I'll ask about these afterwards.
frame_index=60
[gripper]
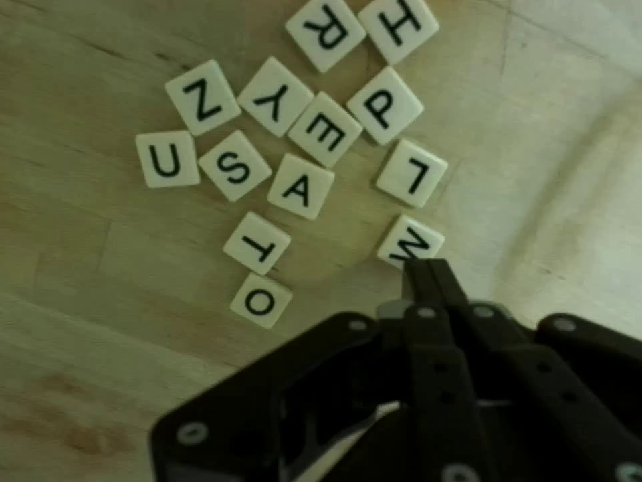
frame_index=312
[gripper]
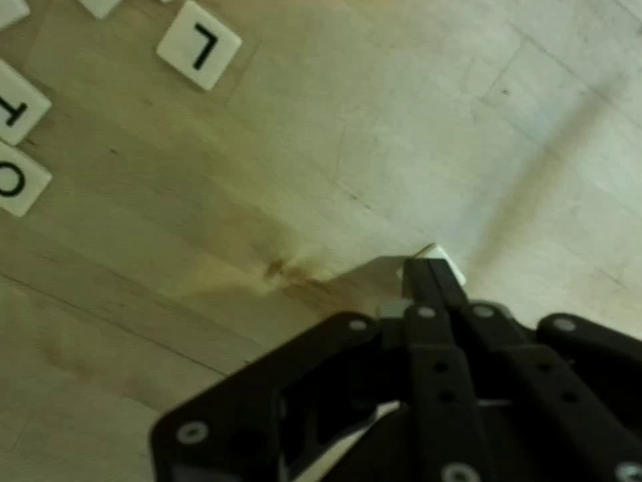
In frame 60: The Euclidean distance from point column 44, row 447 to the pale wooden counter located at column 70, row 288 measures 0.087 meters.
